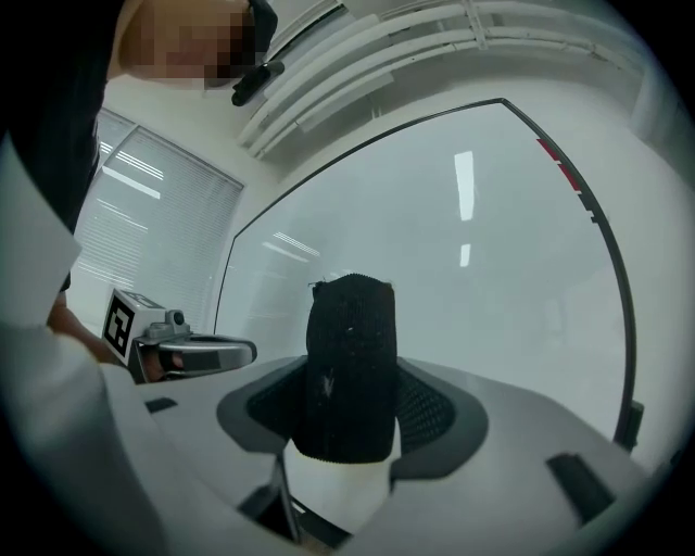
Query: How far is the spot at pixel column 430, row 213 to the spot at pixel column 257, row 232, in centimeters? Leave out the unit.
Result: 61.5
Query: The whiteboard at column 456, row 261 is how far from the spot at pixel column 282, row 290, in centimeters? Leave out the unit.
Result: 36.1
